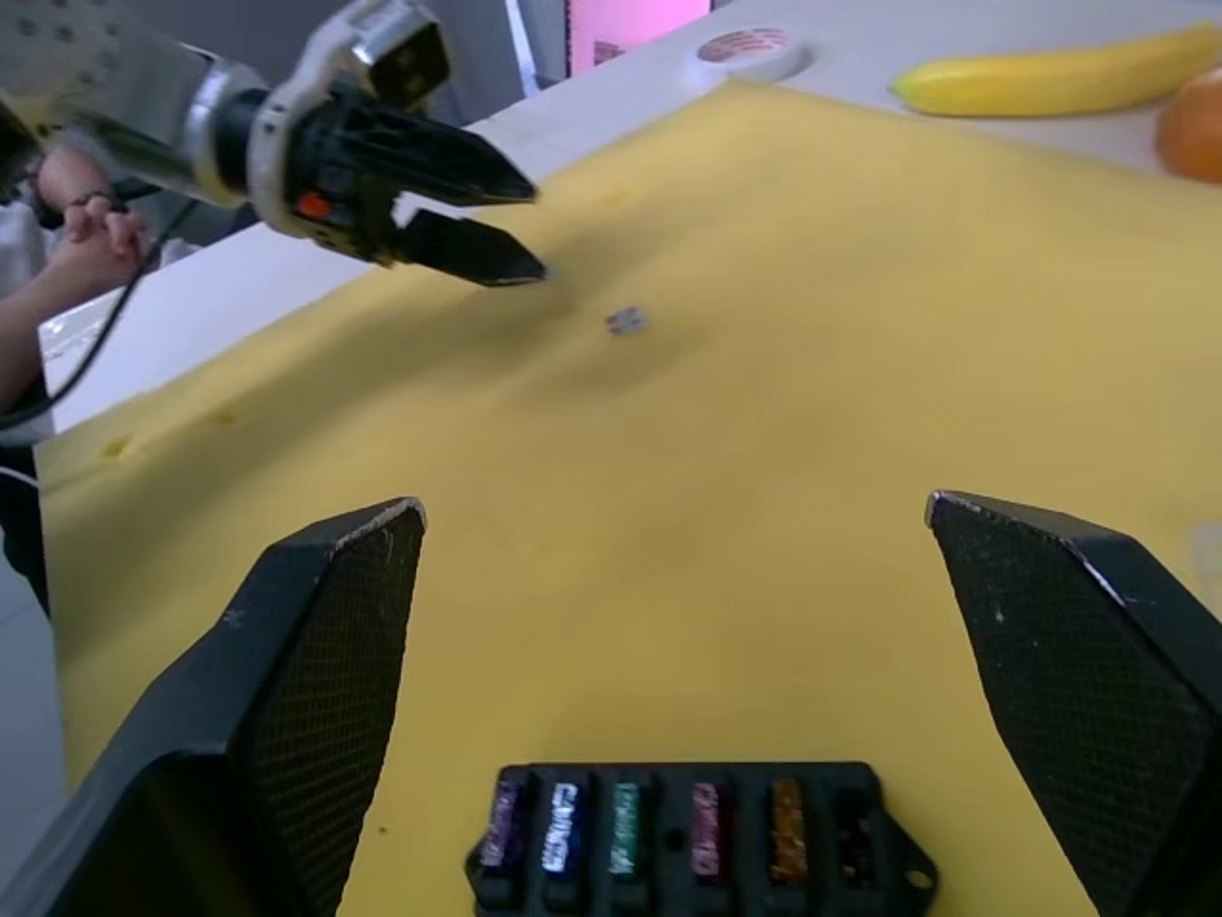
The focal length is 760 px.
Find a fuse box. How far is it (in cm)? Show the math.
Location: (699, 841)
Edges: (482, 839), (909, 839)
Span in the image = 909 - 482 = 427 px
Real span: about 9.7 cm
Distance = focal length * real span / span in the image = 760 * 9.7 / 427 = 17.3 cm
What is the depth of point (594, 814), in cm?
17.5
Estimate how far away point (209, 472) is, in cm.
34.3
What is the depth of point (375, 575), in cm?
8.4
